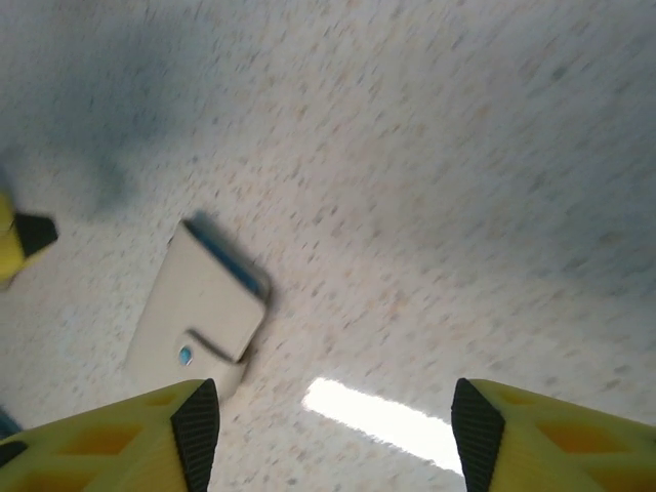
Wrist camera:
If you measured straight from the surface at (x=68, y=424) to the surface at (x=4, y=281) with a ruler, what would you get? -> 0.407 m
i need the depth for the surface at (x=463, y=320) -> 0.154 m
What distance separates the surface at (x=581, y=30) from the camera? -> 0.133 m
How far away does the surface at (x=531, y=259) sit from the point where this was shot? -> 0.141 m
